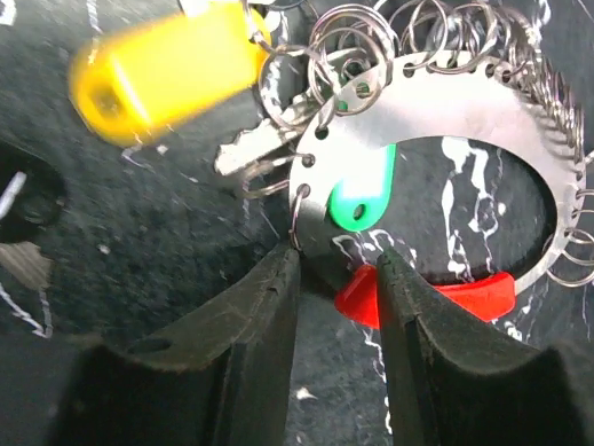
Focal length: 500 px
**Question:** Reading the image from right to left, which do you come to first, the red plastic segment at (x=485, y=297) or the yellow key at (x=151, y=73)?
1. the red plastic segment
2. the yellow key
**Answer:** 1

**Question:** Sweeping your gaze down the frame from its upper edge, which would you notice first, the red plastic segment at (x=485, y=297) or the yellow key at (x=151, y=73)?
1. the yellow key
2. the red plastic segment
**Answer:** 1

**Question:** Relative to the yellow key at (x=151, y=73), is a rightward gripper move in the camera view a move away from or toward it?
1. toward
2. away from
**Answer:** 2

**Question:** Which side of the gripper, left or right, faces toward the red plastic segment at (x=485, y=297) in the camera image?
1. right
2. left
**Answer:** 1

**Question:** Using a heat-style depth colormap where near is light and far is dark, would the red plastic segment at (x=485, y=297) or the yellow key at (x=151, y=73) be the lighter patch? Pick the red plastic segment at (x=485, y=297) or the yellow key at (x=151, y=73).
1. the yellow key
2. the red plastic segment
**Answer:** 1

